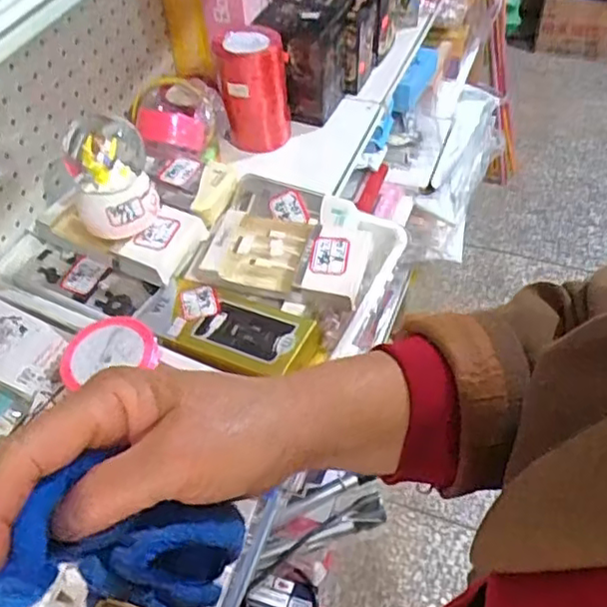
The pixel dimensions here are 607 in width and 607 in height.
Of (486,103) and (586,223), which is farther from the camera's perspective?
(586,223)

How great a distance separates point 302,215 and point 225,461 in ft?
1.59

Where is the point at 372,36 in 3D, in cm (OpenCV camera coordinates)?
(9.8, -37.9, 92.3)

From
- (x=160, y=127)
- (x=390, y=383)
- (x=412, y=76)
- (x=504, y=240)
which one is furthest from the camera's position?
(x=504, y=240)

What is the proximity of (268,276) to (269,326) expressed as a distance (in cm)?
5.5

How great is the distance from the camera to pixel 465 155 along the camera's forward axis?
158.5 centimetres

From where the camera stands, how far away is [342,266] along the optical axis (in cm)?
63.5

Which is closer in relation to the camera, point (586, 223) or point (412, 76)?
point (412, 76)

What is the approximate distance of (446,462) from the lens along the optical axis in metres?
0.34

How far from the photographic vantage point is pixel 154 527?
0.24m

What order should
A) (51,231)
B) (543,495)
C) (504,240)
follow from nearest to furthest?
(543,495)
(51,231)
(504,240)

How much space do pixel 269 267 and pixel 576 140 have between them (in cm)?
203.4

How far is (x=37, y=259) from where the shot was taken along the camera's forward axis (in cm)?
69.2

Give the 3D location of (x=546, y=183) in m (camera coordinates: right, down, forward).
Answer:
(0.806, -0.399, 2.154)

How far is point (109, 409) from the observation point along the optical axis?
249 millimetres

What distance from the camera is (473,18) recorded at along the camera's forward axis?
5.225 feet

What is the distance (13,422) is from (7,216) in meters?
0.25

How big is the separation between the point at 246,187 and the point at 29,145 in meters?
0.24

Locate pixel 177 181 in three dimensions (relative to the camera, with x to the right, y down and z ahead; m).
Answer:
(-0.145, -0.141, 0.748)

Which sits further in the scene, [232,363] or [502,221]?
[502,221]

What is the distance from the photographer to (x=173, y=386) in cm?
25.7

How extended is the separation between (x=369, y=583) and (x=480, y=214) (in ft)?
3.74

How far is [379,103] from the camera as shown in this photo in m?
0.95
